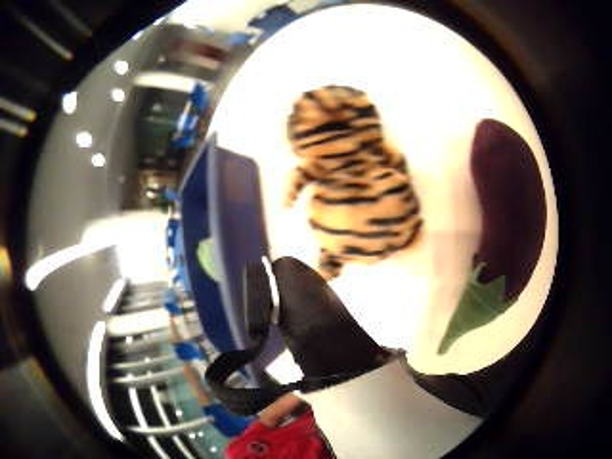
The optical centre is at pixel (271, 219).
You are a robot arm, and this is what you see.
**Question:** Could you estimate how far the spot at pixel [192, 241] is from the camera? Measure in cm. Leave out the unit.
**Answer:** 35.2

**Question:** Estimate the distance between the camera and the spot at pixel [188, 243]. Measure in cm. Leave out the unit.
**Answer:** 34.5

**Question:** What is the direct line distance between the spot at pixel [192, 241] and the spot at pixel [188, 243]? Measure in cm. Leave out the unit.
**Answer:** 1.1

